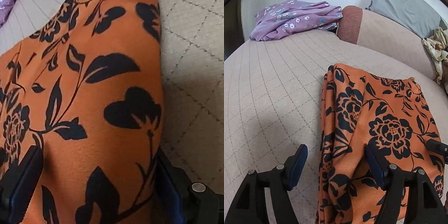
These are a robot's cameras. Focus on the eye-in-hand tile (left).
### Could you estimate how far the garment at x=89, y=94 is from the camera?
10.3 centimeters

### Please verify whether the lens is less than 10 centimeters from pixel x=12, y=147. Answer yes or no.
no

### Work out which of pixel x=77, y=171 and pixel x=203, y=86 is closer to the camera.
pixel x=77, y=171

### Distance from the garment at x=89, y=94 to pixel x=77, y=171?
4.0 centimeters

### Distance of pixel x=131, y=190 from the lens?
8.9 centimeters

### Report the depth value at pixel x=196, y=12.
13.6 centimeters

